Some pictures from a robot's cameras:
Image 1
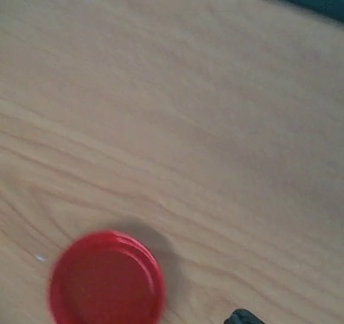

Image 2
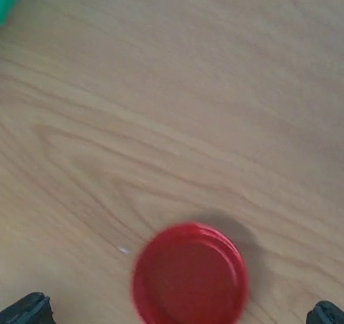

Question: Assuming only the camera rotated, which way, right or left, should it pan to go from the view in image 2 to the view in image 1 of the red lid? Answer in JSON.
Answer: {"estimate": "right"}

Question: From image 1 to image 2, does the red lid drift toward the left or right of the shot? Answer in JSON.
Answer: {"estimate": "right"}

